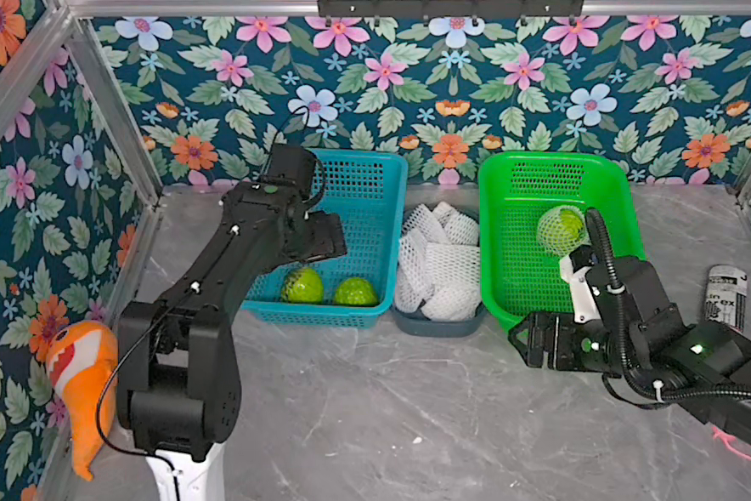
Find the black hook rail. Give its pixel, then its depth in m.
(426, 6), 0.935 m
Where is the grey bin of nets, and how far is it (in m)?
(409, 324), 1.011 m
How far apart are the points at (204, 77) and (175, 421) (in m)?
0.70
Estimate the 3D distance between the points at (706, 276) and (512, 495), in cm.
51.8
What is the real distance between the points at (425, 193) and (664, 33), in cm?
50.2
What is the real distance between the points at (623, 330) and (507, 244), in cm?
53.0
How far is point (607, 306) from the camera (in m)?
0.61
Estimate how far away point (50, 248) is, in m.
0.96
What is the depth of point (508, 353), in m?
1.00
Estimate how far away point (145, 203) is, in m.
1.26
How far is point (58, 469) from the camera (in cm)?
93.1
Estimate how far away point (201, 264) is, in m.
0.61
